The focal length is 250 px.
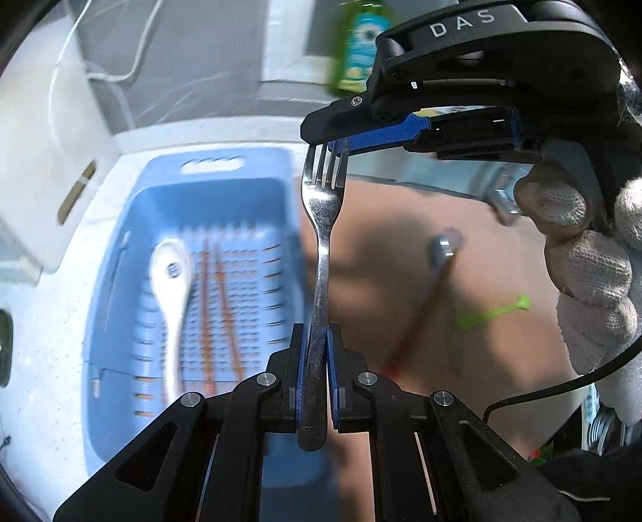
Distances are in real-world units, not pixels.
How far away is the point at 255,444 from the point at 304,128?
0.135 m

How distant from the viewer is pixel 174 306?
0.657ft

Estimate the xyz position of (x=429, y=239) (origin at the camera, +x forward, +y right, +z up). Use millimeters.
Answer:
(291, 143, 35)

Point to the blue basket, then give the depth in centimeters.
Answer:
(120, 241), 17.7 centimeters

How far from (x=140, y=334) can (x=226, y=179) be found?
178mm

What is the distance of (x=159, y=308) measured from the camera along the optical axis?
215mm

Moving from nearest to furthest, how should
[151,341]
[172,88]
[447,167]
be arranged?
[151,341] → [172,88] → [447,167]

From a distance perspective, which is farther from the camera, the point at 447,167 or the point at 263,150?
the point at 447,167

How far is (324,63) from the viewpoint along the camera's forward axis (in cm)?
38.2

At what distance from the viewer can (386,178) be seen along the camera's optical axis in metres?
0.390

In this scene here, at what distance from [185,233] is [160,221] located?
0.112 ft

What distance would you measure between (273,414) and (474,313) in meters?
0.264

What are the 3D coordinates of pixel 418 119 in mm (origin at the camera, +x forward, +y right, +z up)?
(104, 52, 76)

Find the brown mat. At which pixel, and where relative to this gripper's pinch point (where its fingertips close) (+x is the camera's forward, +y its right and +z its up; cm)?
[401,281], offset (12.1, 9.0, 1.9)

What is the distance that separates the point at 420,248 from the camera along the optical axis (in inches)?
11.02

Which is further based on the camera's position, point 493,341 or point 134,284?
point 493,341

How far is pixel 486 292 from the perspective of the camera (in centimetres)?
26.1

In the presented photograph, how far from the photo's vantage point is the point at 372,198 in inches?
12.60

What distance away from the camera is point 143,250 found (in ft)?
0.716
